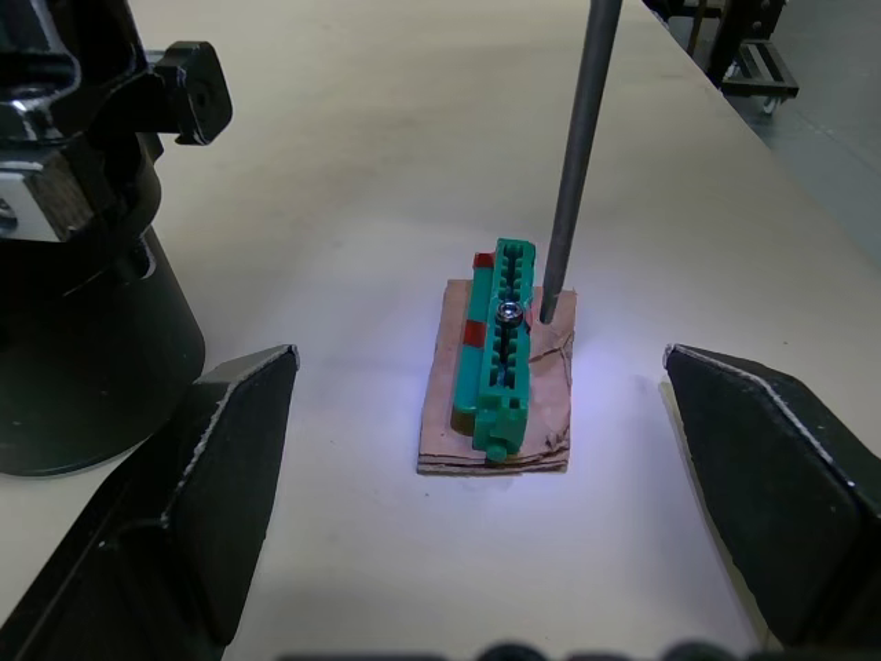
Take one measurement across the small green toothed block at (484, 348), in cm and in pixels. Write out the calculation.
Physical size ≈ 1.3 cm
Opposite edges: (461, 347), (529, 352)
Size in pixels = sqrt((529 - 461)^2 + (352 - 347)^2) = 68 px
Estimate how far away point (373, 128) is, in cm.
18.2
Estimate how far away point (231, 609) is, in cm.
7.0
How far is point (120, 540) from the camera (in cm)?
5.5
